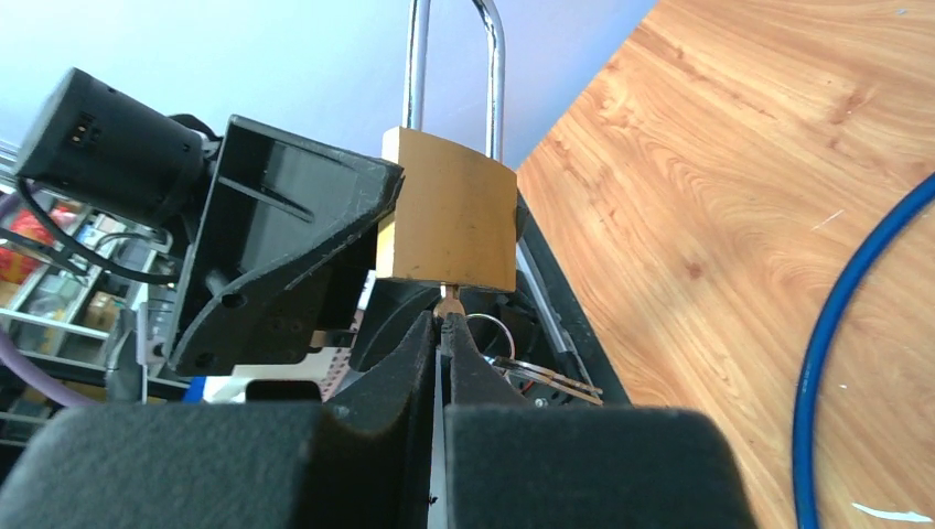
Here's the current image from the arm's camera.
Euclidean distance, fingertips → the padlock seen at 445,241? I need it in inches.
1.0 in away.
